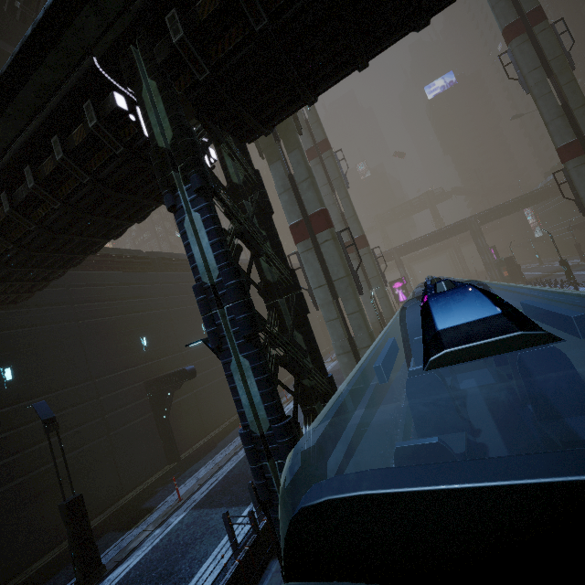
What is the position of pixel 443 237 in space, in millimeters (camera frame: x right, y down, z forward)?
(27249, -9961, 52688)

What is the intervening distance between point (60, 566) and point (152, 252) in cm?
1781

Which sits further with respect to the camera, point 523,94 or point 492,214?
point 523,94

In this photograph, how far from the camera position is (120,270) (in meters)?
19.1

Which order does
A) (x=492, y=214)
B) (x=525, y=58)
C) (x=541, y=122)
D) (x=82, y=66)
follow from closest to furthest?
(x=82, y=66)
(x=525, y=58)
(x=492, y=214)
(x=541, y=122)

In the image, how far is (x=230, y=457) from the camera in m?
14.6

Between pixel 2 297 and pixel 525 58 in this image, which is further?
pixel 525 58

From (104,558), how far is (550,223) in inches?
2920

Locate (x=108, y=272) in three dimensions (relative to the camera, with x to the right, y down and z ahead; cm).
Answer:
(-1116, -119, 1772)

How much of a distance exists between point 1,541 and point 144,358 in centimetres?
904

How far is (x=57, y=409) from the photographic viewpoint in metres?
13.3

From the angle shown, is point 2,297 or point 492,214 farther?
point 492,214

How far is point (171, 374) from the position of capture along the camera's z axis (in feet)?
53.5

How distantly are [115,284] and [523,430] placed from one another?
19944mm

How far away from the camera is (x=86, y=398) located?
14.4 m

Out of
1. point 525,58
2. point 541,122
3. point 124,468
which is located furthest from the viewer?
point 541,122

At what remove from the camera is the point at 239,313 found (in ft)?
17.9

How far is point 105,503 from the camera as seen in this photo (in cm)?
1379

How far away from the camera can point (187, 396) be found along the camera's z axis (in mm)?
19562

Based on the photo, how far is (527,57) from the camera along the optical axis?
19297 mm

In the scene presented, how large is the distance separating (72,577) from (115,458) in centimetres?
577

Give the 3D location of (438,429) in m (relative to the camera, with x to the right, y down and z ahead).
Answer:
(1.70, 1.59, 3.41)

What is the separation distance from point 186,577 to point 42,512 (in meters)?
8.59
